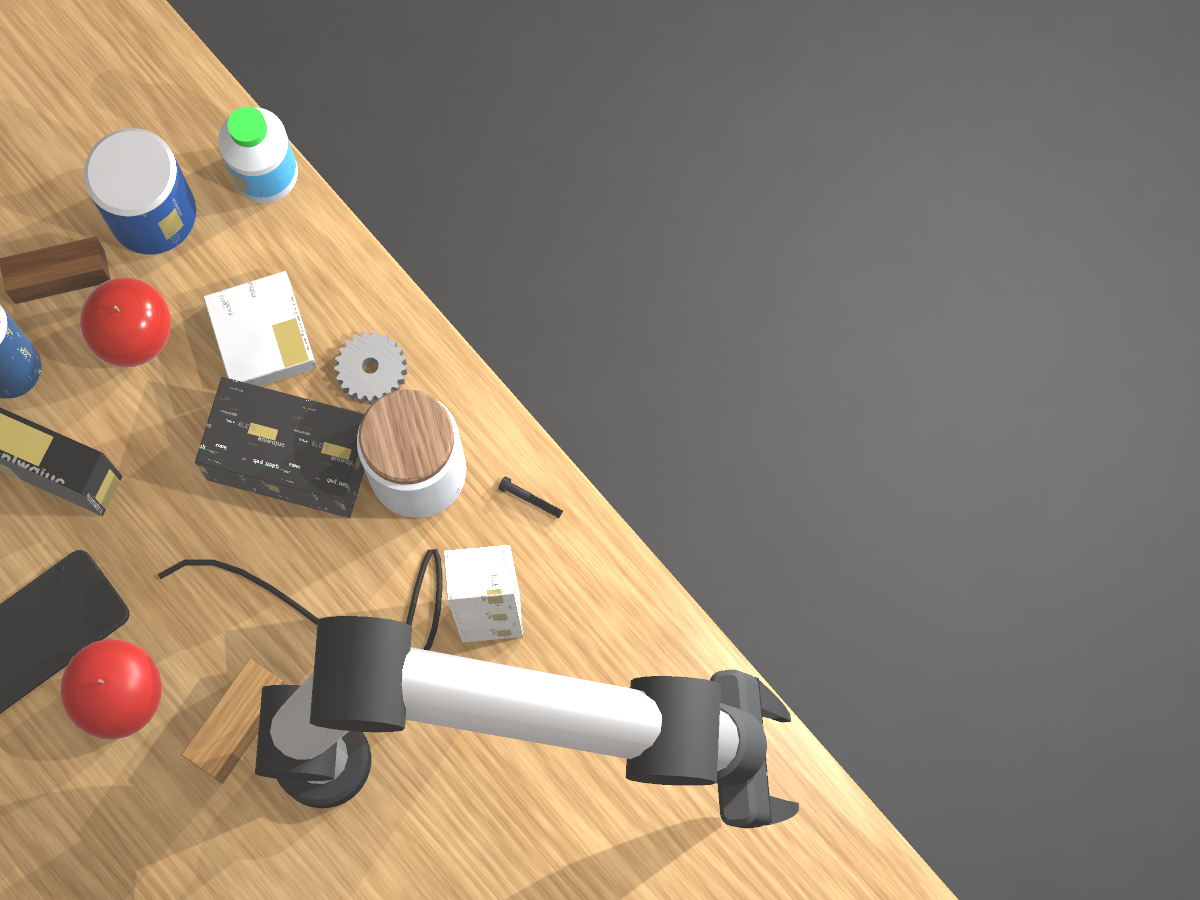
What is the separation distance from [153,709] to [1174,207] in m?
1.429

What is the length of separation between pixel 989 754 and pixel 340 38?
42.98 inches

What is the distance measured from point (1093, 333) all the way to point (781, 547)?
428 mm

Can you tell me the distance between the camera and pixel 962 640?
112.07 inches

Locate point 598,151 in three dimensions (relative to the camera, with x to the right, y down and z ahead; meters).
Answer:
(-0.002, -0.339, 2.977)

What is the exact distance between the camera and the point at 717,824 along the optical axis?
2.074 m

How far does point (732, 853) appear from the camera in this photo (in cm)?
206.8

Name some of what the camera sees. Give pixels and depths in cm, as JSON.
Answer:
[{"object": "gear", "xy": [365, 355], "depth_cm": 214.7}]

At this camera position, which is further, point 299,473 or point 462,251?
point 462,251

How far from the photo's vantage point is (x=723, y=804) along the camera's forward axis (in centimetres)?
178.8

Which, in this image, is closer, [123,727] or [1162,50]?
[123,727]

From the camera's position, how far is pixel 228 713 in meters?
2.049

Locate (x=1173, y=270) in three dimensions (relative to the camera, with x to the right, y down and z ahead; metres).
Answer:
(0.644, -0.202, 2.941)

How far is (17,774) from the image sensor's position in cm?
208.6

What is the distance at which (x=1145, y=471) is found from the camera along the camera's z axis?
2888 millimetres

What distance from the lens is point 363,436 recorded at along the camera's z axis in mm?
2015

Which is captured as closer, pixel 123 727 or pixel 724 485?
pixel 123 727

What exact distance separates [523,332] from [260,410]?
871 millimetres
